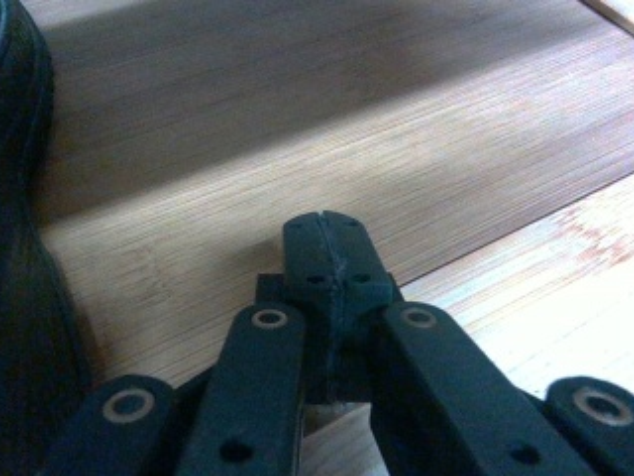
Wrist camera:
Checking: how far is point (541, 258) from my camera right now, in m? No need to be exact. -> 0.13 m
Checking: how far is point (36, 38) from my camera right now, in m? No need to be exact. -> 0.15 m
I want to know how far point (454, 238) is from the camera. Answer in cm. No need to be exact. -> 13 cm
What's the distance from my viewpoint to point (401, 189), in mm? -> 134 mm
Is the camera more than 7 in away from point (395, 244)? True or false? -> False
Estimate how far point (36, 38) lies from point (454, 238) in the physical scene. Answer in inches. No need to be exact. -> 6 in
